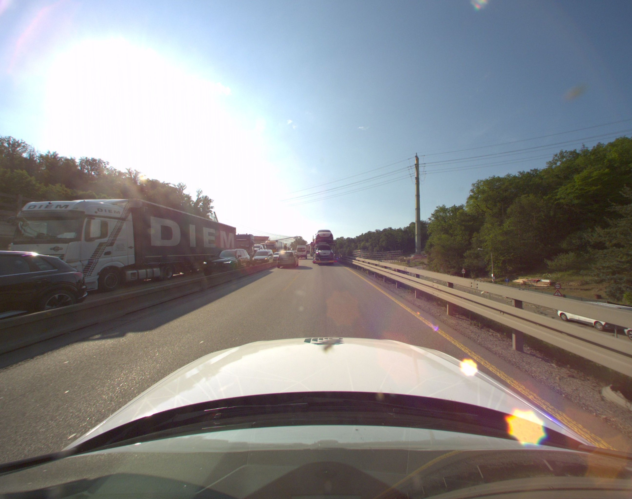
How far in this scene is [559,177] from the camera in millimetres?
55564

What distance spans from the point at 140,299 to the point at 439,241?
6663 cm

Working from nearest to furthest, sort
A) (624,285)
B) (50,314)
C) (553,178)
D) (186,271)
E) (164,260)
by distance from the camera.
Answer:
(50,314) < (164,260) < (186,271) < (624,285) < (553,178)

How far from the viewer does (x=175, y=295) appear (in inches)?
305

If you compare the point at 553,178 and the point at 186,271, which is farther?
the point at 553,178

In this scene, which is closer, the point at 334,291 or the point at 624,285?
the point at 334,291

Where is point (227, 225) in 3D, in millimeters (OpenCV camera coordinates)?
(-8732, -2115, 22138)

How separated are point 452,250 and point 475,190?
60.1 feet

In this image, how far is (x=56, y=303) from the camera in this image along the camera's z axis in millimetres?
5200

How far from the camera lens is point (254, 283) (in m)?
11.2

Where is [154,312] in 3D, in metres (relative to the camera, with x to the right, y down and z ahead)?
(-4.21, 1.61, 5.99)

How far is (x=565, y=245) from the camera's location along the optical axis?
159ft

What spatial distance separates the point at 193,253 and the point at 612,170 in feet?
258

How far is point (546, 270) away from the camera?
143 feet

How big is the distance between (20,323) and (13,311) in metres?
1.05

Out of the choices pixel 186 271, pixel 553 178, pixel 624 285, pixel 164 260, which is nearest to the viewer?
pixel 164 260

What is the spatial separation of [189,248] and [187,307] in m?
10.5

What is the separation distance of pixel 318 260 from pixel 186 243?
40.9 feet

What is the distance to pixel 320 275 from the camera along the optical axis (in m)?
14.5

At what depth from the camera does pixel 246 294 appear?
8298mm

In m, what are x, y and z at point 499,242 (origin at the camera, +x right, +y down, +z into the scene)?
(36.43, -1.23, 47.98)

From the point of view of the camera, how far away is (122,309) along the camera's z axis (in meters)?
5.78

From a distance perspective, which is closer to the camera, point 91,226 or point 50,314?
point 50,314
